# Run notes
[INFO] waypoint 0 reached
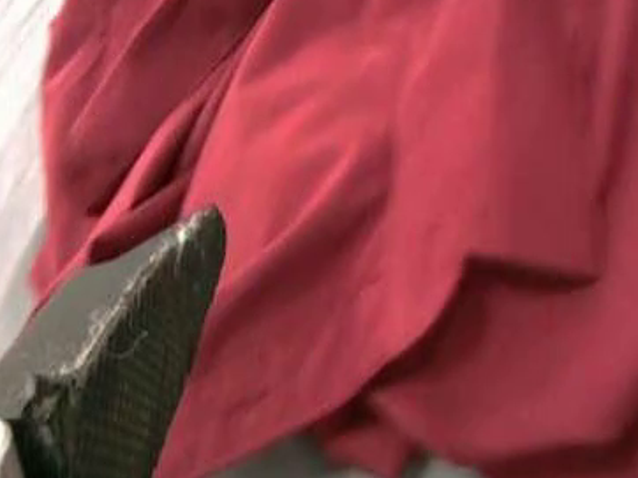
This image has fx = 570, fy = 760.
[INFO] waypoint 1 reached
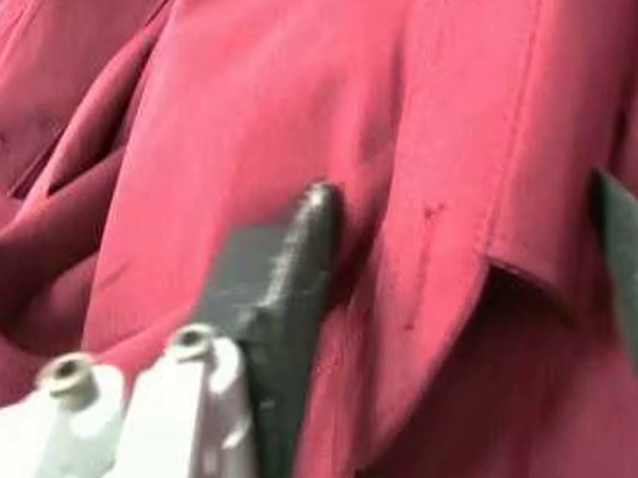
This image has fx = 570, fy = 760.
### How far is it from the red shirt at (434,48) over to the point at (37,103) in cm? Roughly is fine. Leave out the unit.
18

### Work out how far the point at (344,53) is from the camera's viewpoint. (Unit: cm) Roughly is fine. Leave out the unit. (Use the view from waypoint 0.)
28

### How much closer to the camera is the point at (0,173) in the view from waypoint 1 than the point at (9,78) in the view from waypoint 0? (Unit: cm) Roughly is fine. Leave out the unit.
28

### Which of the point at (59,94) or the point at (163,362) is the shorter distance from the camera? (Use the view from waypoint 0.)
point at (163,362)

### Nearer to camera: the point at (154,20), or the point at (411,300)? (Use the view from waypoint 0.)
point at (411,300)

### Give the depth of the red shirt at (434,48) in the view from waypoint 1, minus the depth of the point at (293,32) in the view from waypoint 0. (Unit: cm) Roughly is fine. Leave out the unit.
-15

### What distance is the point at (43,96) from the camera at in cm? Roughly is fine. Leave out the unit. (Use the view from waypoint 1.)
25

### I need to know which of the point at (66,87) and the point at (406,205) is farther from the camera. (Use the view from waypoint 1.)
point at (66,87)

